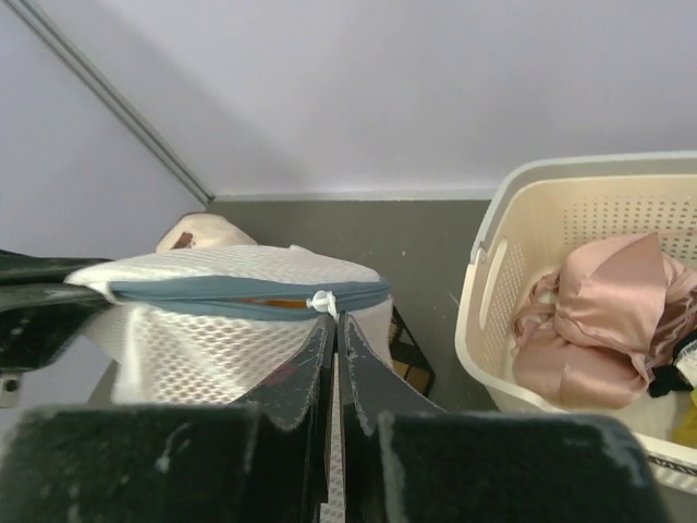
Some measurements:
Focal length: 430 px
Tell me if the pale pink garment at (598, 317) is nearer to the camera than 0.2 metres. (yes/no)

no

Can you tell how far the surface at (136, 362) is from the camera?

around 0.174 metres

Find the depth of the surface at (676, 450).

around 0.307 metres

